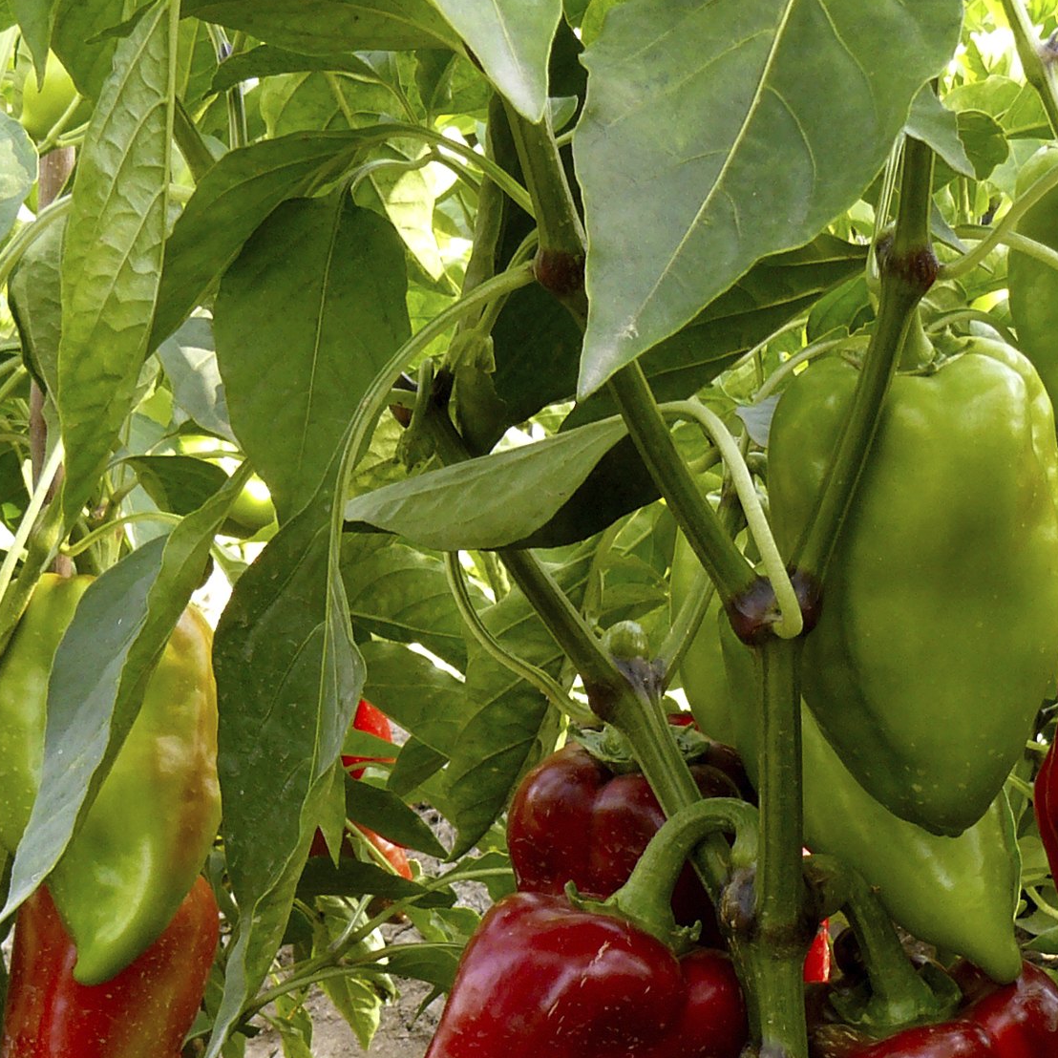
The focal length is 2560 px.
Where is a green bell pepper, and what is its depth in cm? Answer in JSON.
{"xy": [935, 575], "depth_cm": 50.8}
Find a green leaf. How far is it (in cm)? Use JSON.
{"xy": [750, 104], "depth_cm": 42.9}
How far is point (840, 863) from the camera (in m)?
0.588
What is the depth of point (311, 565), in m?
0.528
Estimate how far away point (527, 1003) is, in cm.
56.2
